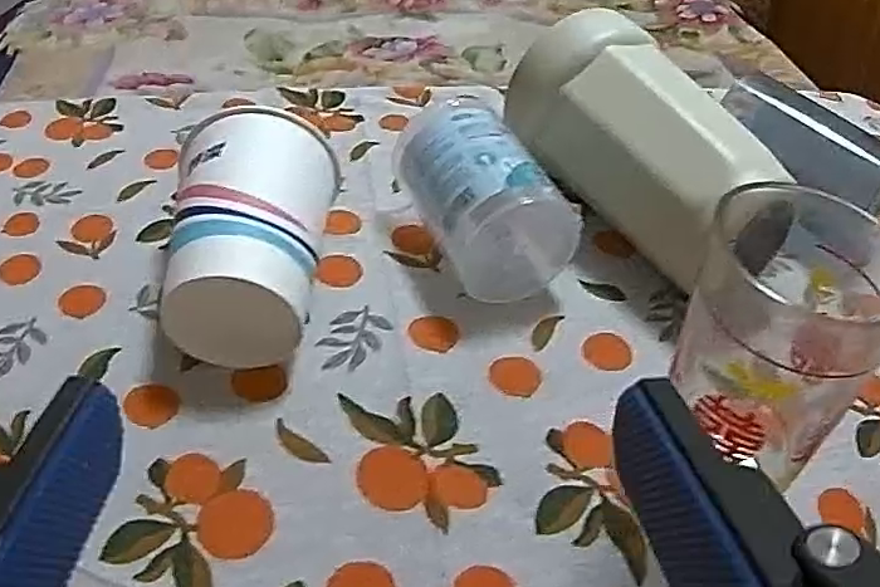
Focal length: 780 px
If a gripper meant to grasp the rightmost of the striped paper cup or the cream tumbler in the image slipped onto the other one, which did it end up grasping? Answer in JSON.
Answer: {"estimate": "the striped paper cup"}
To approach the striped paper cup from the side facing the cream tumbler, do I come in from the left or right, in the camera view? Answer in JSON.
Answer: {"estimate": "right"}
